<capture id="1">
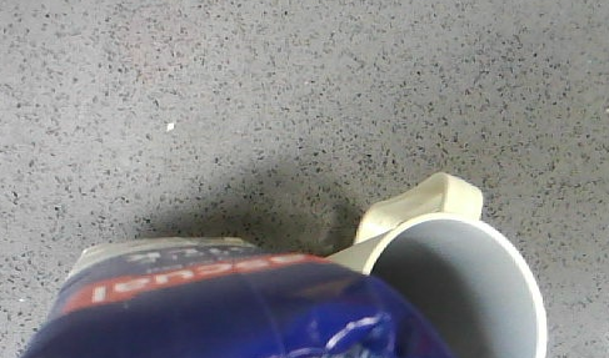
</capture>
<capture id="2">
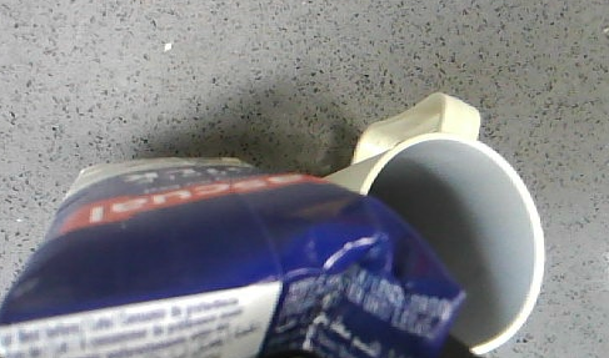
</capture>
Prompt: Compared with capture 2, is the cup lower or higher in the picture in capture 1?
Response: lower

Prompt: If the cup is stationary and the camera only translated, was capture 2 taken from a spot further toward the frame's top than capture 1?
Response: no

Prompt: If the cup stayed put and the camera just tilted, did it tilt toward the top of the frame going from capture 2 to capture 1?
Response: yes

